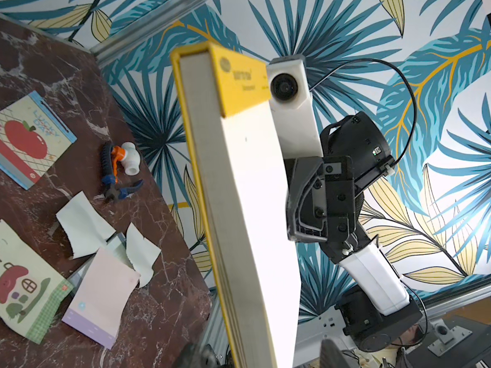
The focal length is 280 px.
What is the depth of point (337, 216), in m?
0.24
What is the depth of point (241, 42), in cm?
75.6
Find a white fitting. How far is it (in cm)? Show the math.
Position in the image: (130, 161)
Edge pixels: (129, 175), (131, 142)
Apparent size = √((131 - 129)² + (175 - 142)²) = 33 px
Real size ≈ 7.6 cm
Distance = focal length × real size / apparent size = 280 × 7.6 / 33 = 64.5 cm
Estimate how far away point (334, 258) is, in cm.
39.1
